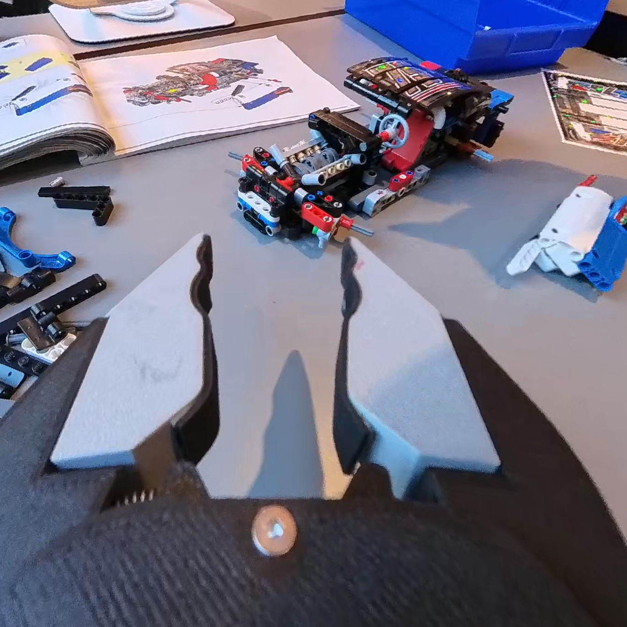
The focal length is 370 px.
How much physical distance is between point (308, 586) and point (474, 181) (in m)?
0.333

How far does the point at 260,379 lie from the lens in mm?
190

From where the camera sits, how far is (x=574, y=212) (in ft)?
0.883

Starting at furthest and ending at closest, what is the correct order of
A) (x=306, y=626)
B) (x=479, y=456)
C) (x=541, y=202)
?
(x=541, y=202)
(x=479, y=456)
(x=306, y=626)

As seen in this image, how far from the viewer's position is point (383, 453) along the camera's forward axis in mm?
72

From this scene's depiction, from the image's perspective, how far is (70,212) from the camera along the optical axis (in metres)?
0.234

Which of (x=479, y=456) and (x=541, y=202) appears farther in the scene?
(x=541, y=202)

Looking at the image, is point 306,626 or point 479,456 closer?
point 306,626

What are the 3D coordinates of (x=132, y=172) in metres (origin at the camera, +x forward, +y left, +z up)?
(0.267, 0.143, 0.111)

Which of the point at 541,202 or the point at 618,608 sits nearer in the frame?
the point at 618,608

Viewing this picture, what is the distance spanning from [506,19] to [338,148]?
496mm

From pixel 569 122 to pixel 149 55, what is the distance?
1.535 feet

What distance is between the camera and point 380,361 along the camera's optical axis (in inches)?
3.29

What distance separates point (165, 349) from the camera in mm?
82

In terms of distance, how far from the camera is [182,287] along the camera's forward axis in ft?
0.326

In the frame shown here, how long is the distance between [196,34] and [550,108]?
44.6 centimetres

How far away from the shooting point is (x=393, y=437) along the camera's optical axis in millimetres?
70

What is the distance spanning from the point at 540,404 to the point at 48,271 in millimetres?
276

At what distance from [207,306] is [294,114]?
29.8 cm

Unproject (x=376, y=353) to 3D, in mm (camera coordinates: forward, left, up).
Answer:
(86, -13, -8)

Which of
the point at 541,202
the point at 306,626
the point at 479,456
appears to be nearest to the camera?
the point at 306,626

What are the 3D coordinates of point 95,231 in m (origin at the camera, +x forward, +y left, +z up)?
(0.228, 0.146, 0.055)

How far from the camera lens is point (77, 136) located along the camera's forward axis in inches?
9.63
